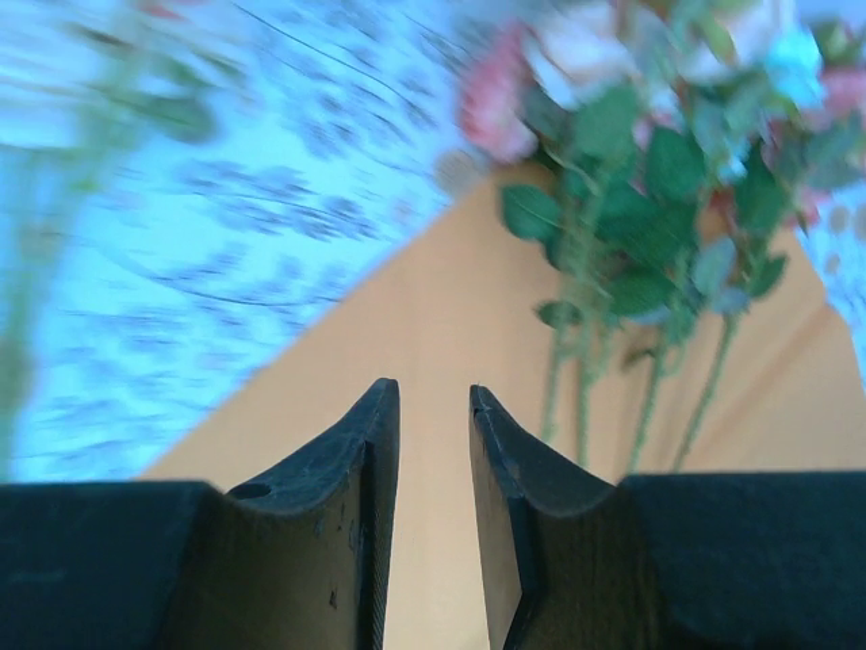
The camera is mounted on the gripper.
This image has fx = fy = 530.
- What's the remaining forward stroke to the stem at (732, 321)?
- approx. 18.2 cm
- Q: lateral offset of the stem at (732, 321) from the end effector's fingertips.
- right 22.9 cm
